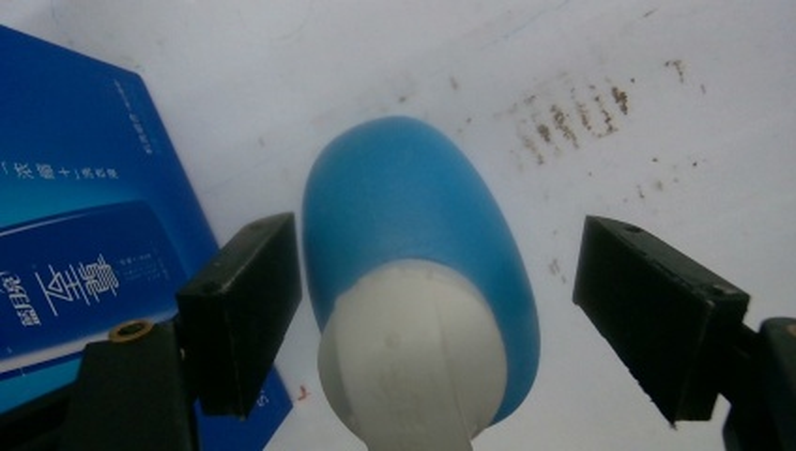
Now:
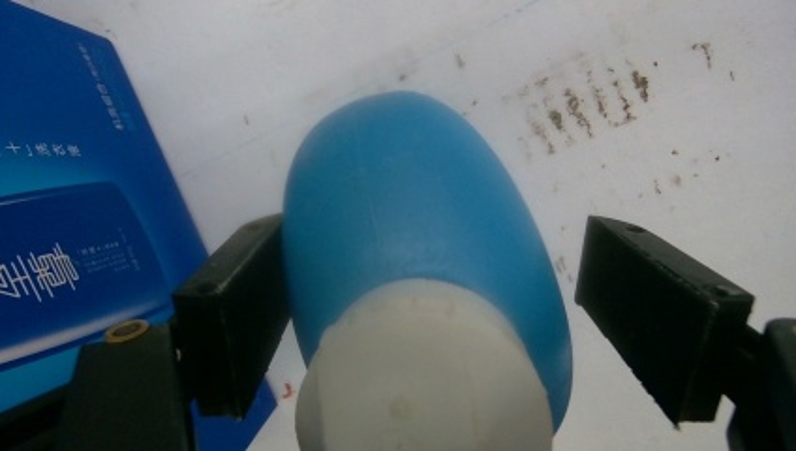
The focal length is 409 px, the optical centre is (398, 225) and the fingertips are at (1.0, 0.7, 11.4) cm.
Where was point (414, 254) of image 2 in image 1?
[405, 241]
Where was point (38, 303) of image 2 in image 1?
[87, 306]
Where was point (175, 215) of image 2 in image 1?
[198, 229]
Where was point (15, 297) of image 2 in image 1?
[69, 301]
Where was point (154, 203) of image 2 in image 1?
[180, 219]
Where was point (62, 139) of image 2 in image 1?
[101, 164]
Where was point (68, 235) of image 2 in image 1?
[109, 248]
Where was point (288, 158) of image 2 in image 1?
[301, 174]
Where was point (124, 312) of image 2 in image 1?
[157, 316]
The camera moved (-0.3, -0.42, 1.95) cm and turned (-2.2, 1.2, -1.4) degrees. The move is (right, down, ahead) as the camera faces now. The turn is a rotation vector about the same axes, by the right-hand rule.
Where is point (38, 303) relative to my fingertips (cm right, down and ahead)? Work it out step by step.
In image 1: (87, 306)
Lens distortion: small
Without the rotation = (87, 306) rotated by (2.2, -1.2, 1.4) degrees = (74, 283)
Parallax in x = 74 − 38 = 36 px
Pixels from centre = 74 − 398 = -324 px
Depth = (focal length × move right − pixels from centre × move ahead) / parallax = (409 × (-0.3) − (-324) × 1.95) / 36 = (-122.7 − (-631.8)) / 36 = 509.1 / 36 = 14.1 cm
Right of the camera ≈ -12.6 cm
Down from the camera ≈ 2.7 cm
Offset = (right, down, depth) − fingertips = (-12.6, 2.7, 14.1) − (1.0, 0.7, 11.4) = (-13.6, 2.0, 2.7) cm
Would closing now pinch that exact spot? no
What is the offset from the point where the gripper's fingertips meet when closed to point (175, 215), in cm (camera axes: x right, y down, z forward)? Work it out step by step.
In image 1: (198, 229)
Lens distortion: small
Without the rotation = (198, 229) rotated by (2.2, -1.2, 1.4) degrees = (187, 208)
Parallax in x = 187 − 175 = 12 px
Pixels from centre = 187 − 398 = -211 px
Depth = (focal length × move right − pixels from centre × move ahead) / parallax = (409 × (-0.3) − (-211) × 1.95) / 12 = (-122.7 − (-411.45)) / 12 = 288.75 / 12 = 24.1 cm
Right of the camera = (x − centre x) × depth / focal length = (175 − 398) × 24.1 / 409 = -13.1 cm
Down from the camera = (y − centre y) × depth / focal length = (215 − 225) × 24.1 / 409 = -0.6 cm
Offset = (right, down, depth) − fingertips = (-13.1, -0.6, 24.1) − (1.0, 0.7, 11.4) = (-14.1, -1.3, 12.7) cm
Would closing now pinch that exact spot? no
